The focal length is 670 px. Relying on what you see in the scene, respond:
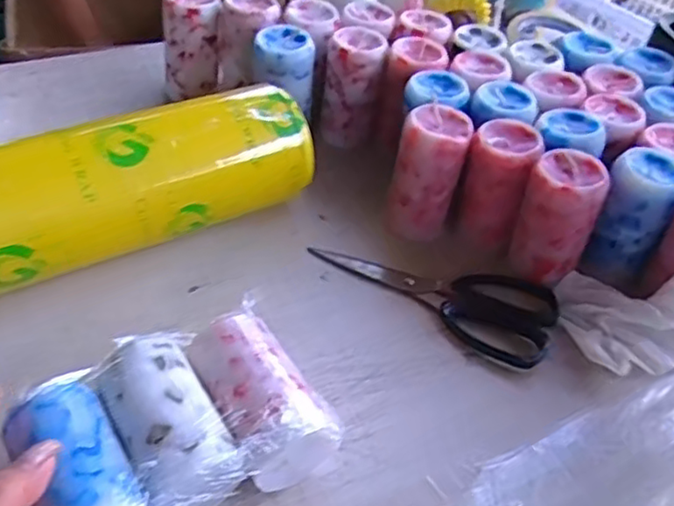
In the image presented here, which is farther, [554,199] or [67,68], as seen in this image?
[67,68]

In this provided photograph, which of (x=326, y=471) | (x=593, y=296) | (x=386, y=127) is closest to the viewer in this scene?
(x=326, y=471)

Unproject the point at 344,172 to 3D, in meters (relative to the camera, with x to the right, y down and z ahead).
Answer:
(0.006, -0.069, 0.575)

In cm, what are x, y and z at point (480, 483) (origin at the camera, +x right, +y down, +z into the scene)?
(8.2, 13.2, 38.1)

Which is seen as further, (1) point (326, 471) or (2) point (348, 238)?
(2) point (348, 238)

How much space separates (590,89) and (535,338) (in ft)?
0.73

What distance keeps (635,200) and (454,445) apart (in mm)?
211

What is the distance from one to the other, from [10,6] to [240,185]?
903 mm

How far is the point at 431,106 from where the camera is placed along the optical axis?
1.628 feet

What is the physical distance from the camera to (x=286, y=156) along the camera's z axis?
19.34 inches

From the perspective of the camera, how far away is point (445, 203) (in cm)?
50.4

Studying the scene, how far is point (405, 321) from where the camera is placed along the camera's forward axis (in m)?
0.46

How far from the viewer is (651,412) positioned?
42.4 centimetres

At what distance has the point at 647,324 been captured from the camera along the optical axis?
0.46 metres

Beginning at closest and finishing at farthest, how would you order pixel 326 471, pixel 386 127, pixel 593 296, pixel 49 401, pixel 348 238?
pixel 49 401 → pixel 326 471 → pixel 593 296 → pixel 348 238 → pixel 386 127

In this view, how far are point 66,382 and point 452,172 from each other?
11.58 inches

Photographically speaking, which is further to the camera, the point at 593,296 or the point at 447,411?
the point at 593,296

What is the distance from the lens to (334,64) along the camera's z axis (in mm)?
572

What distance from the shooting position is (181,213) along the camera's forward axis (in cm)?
46.6

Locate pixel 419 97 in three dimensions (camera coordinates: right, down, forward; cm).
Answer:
(6.4, -12.0, 51.5)

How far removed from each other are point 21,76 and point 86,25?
0.66 meters

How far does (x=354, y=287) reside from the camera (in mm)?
486

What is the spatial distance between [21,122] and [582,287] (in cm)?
49.7
